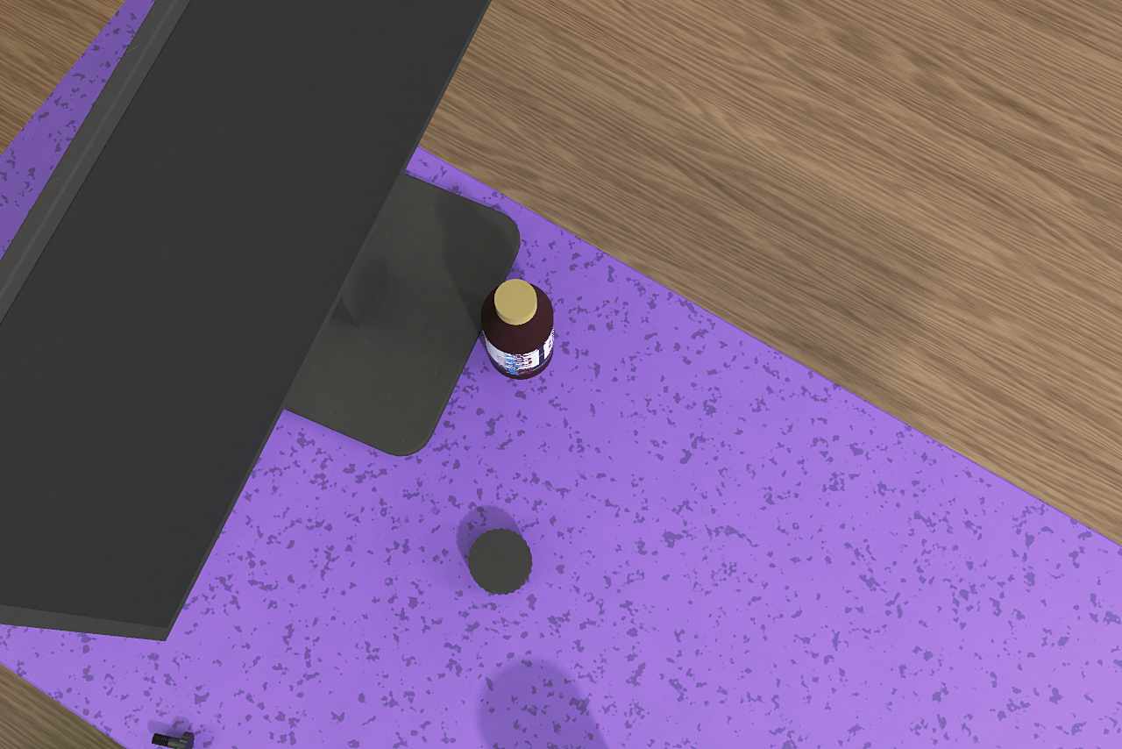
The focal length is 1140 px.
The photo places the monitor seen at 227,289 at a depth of 61.5 centimeters.
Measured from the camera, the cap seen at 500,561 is 85.1 centimeters away.
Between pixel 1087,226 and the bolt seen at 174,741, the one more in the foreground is the bolt seen at 174,741.
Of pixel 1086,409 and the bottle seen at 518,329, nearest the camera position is the bottle seen at 518,329.
